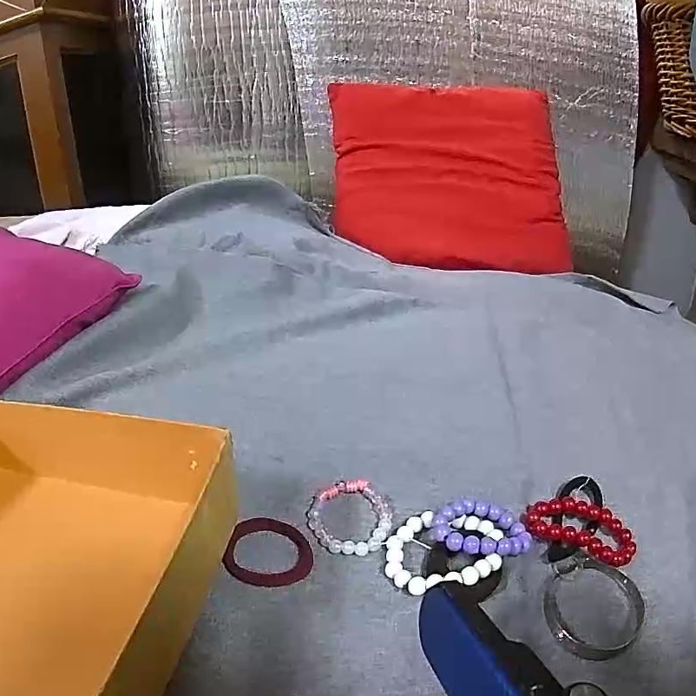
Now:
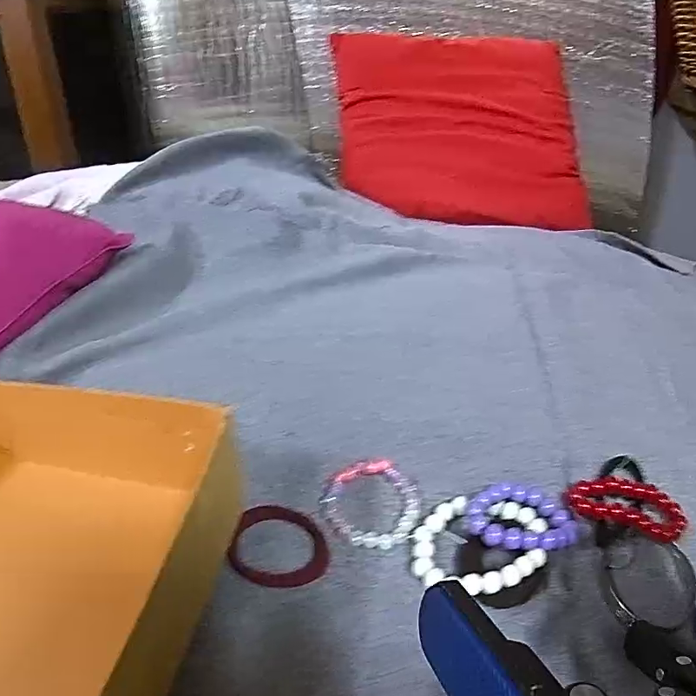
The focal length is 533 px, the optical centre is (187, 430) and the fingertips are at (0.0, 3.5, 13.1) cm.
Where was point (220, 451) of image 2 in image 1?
[220, 469]
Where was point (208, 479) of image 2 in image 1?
[209, 493]
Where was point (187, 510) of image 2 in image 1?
[189, 520]
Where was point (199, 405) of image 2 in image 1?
[203, 427]
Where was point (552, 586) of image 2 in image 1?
[509, 587]
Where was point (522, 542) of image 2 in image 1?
[481, 548]
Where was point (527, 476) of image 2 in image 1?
[488, 494]
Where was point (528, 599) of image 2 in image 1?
[485, 598]
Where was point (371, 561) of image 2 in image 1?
[349, 565]
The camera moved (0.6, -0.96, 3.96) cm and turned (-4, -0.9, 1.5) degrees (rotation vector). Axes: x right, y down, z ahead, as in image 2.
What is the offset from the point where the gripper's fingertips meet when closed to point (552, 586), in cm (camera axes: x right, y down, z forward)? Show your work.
Same point in image 1: (509, 587)
Lens distortion: too large to triangulate
Estimated depth ≈ 19.5 cm
Right of the camera ≈ 16.7 cm
Down from the camera ≈ 7.1 cm
From the fingertips = (right, down, depth) - fingertips = (16.7, 7.1, 19.5) - (0.0, 3.5, 13.1) = (16.7, 3.6, 6.4) cm
Between the fingers? no
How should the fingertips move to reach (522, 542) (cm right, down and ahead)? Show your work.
Same point in image 1: (481, 548)
Lens distortion: too large to triangulate
Estimated depth ≈ 20.8 cm
Right of the camera ≈ 15.5 cm
Down from the camera ≈ 5.2 cm
From the fingertips = (right, down, depth) - fingertips = (15.5, 5.2, 20.8) - (0.0, 3.5, 13.1) = (15.5, 1.7, 7.7) cm
Between the fingers? no
